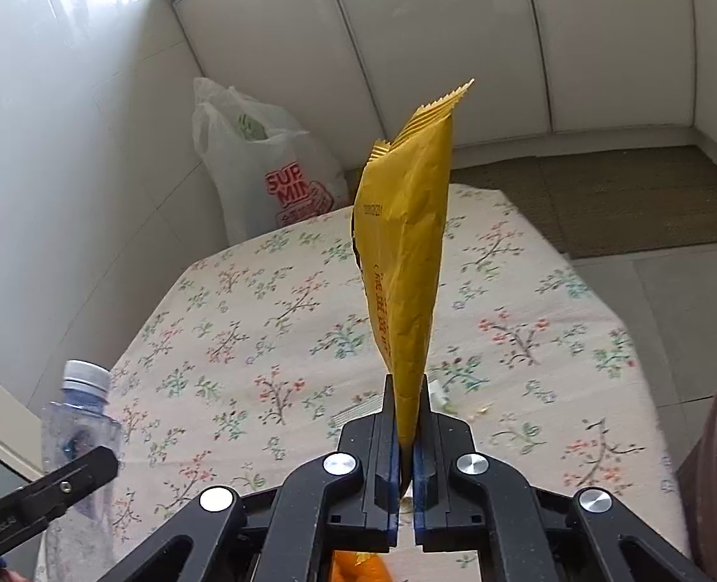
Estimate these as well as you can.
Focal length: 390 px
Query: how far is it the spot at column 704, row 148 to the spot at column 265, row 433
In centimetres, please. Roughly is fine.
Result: 114
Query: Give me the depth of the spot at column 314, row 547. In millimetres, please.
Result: 56
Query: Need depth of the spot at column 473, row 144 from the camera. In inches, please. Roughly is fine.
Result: 35
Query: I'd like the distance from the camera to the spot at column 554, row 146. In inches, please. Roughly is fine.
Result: 34
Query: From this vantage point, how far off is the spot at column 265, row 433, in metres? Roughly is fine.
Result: 0.31
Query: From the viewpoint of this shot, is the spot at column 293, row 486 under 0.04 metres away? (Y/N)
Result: N.
